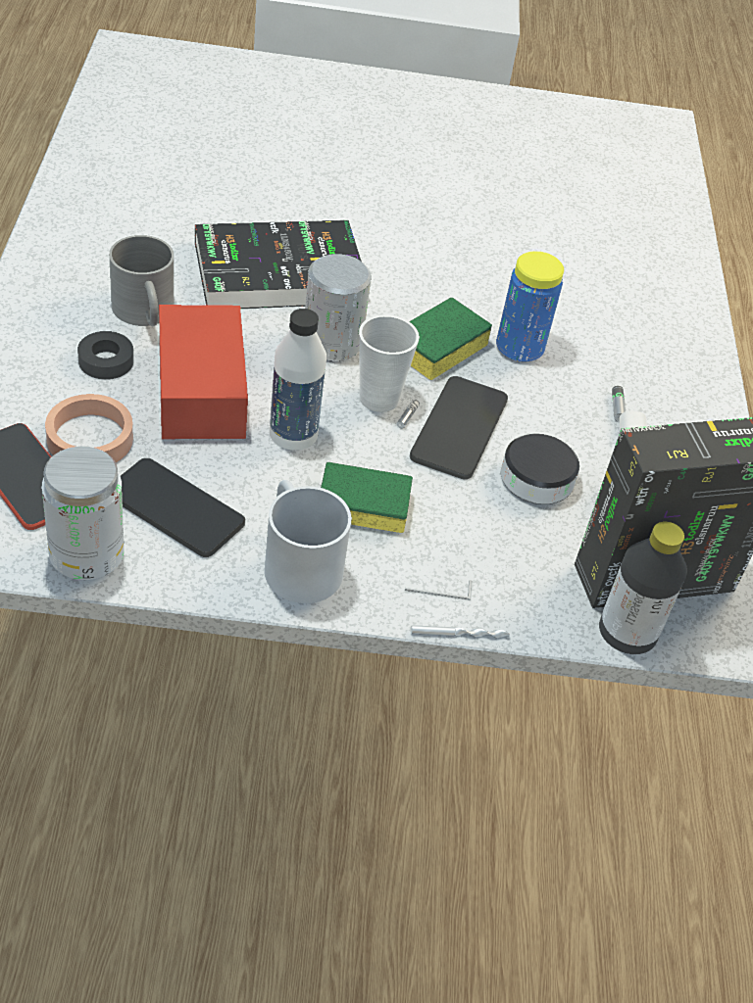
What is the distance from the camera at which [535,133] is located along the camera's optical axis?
2011 mm

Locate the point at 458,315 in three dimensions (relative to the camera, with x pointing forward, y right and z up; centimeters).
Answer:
(164.0, 10.1, 22.9)

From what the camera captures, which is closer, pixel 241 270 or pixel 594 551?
pixel 594 551

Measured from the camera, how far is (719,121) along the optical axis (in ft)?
11.942

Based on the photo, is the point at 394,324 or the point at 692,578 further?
the point at 394,324

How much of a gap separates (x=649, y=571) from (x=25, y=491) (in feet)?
2.128

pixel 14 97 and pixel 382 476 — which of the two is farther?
pixel 14 97

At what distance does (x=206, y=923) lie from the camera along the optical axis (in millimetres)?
1931

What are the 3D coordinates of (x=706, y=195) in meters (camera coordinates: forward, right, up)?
(1.949, 0.484, 0.449)

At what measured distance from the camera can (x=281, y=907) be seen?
1.960m

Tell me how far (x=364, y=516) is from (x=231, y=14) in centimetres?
273.4

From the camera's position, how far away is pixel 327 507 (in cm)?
135.6

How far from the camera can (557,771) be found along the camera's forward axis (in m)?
2.172

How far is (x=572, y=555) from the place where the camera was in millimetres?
1438

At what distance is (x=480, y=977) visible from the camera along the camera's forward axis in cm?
192.2

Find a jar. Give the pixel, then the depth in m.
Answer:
(529,306), 1.576 m

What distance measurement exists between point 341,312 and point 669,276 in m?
0.512

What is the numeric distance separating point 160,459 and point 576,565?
1.536 feet
